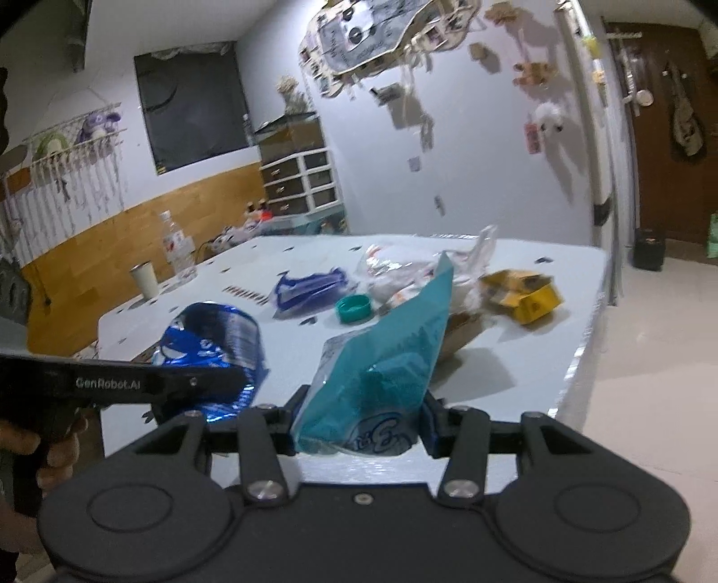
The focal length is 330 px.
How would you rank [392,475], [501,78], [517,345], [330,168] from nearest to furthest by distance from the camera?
[392,475] < [517,345] < [501,78] < [330,168]

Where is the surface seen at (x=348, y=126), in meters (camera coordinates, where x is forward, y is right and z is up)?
(1.362, -0.086, 0.845)

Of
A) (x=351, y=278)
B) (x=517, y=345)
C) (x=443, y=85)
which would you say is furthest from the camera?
(x=443, y=85)

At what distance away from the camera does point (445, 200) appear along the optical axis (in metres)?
1.238

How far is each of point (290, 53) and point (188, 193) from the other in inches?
37.11

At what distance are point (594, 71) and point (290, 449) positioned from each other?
61.45 inches

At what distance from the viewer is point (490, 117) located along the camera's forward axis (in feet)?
3.073

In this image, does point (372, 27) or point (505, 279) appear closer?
point (505, 279)

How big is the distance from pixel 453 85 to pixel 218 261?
1042 mm

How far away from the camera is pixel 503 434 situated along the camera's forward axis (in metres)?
0.088

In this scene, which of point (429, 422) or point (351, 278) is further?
point (351, 278)

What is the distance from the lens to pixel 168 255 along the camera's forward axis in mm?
887

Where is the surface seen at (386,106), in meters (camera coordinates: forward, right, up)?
(1.184, 0.076, 0.837)

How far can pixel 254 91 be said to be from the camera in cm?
164.2

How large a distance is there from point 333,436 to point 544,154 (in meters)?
1.107

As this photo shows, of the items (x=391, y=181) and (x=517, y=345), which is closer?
(x=517, y=345)

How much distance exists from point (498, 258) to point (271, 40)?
1814 mm

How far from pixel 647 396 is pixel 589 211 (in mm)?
780

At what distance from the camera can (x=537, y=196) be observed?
0.971 metres

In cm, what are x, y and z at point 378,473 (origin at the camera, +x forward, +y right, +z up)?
(22.2, 0.8, -11.7)

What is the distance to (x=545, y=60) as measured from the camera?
69.6cm

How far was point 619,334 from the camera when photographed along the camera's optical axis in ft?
4.342

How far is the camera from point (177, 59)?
1341mm
